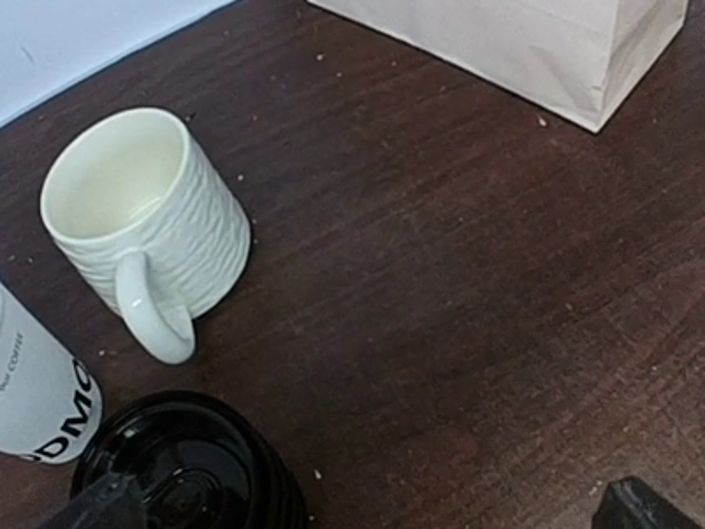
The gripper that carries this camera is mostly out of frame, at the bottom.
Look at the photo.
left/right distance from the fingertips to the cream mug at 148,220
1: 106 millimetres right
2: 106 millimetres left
2

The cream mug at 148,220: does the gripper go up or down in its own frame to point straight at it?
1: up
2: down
2

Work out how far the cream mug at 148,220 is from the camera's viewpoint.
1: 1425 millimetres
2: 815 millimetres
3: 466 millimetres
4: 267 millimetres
4

